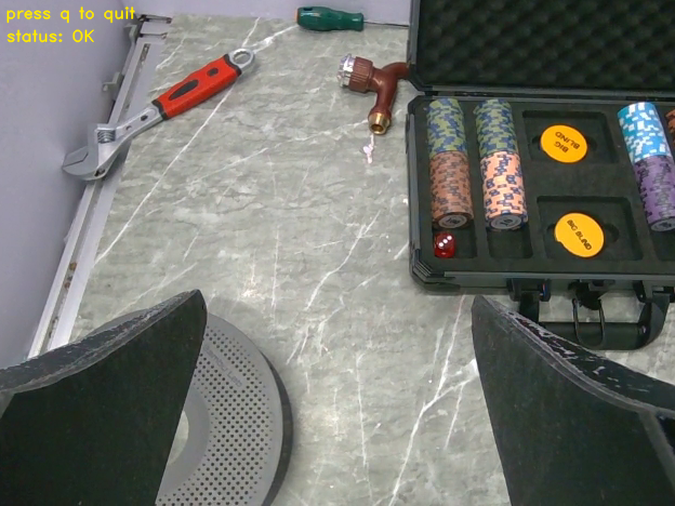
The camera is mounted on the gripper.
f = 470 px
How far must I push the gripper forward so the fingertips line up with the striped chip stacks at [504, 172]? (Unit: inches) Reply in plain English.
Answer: Approximately 10.2 in.
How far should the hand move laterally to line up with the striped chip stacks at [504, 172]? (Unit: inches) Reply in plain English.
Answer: About 5.7 in right.
